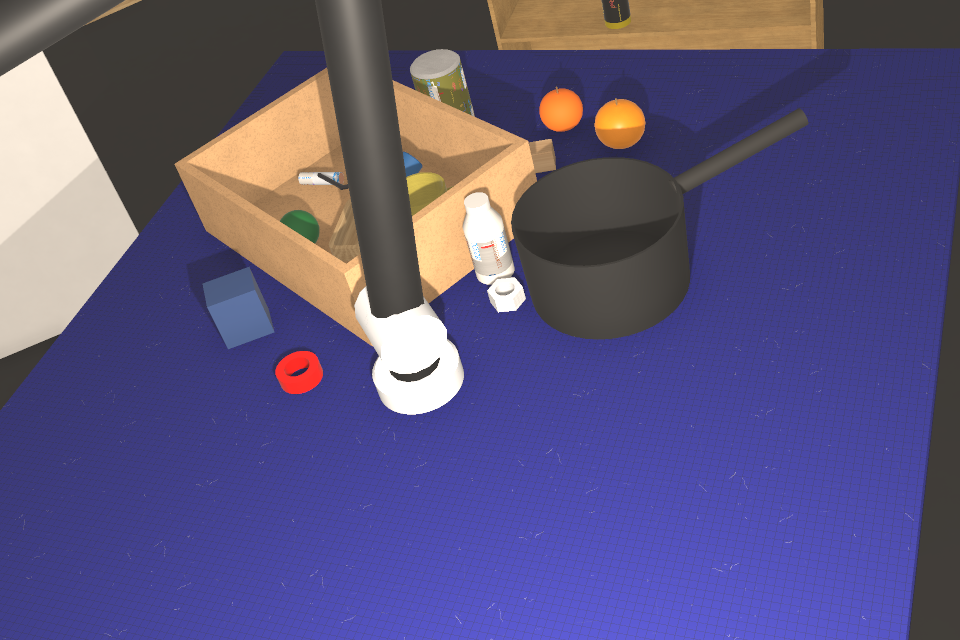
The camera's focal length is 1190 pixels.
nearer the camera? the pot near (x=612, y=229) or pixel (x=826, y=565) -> pixel (x=826, y=565)
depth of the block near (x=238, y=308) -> 147cm
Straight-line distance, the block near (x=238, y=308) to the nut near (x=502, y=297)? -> 33cm
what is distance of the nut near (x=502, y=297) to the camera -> 144cm
